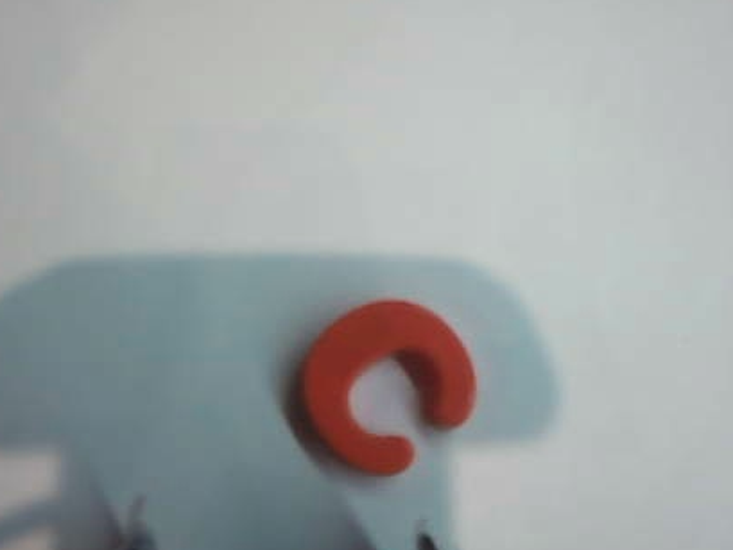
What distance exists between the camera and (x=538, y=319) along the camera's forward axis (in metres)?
0.122

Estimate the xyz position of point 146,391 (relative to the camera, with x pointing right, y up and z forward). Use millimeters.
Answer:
(-31, -16, 116)

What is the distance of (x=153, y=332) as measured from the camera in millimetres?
118

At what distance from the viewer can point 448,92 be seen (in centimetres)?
13.0

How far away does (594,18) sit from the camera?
0.444 ft

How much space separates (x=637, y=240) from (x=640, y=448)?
31 mm

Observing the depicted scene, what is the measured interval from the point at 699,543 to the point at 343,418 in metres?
0.052

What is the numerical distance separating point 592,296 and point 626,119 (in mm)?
30

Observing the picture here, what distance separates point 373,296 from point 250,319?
19 millimetres

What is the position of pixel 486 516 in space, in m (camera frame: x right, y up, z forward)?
(0.017, -0.033, 0.115)

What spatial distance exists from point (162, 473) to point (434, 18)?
0.271ft

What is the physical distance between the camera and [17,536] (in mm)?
110

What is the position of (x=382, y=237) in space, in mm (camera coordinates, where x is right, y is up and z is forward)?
(2, 6, 124)

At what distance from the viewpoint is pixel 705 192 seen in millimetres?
129

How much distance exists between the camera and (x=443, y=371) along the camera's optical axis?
0.114 m

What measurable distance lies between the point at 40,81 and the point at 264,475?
7.0cm

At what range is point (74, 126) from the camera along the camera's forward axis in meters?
0.125

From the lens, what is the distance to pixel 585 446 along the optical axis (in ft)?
0.387
